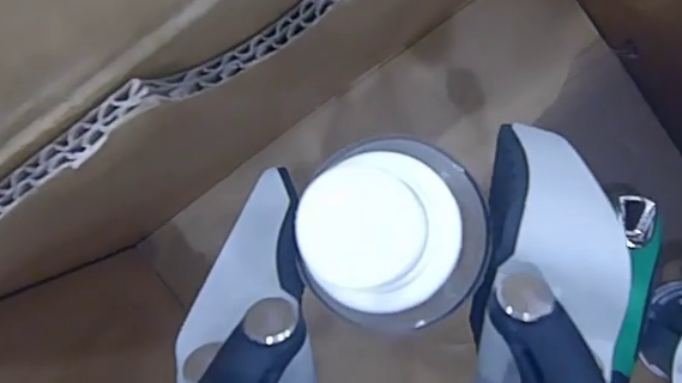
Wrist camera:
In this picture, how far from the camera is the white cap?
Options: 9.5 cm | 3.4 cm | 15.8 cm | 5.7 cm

9.5 cm

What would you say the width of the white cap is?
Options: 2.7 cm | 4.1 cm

2.7 cm

